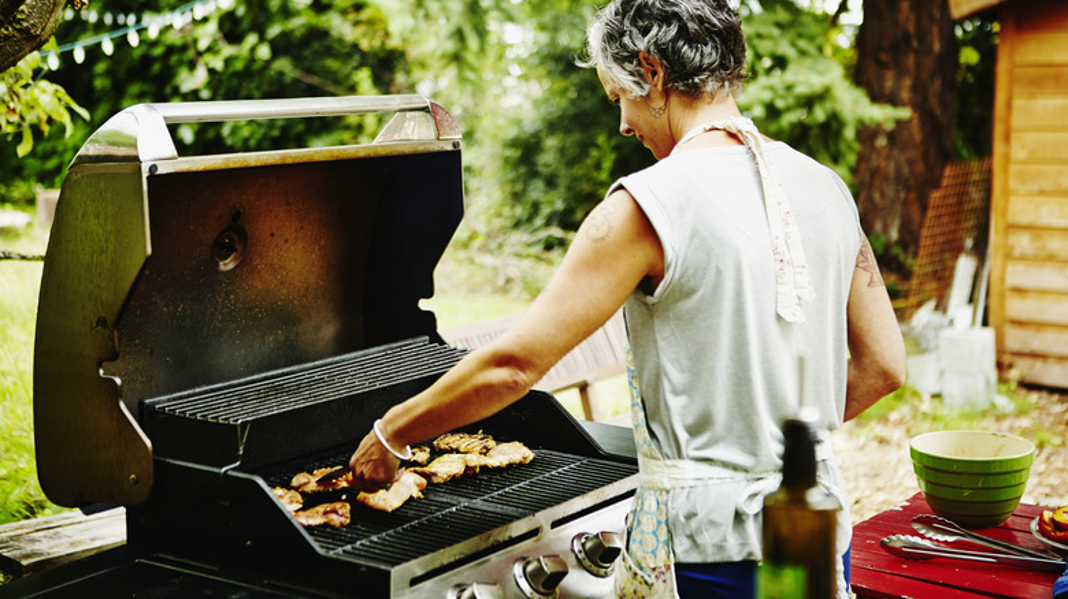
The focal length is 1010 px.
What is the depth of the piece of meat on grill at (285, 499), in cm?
207.0
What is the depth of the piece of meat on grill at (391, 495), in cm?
210.3
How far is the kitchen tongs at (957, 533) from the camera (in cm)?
236.7
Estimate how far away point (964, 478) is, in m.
2.34
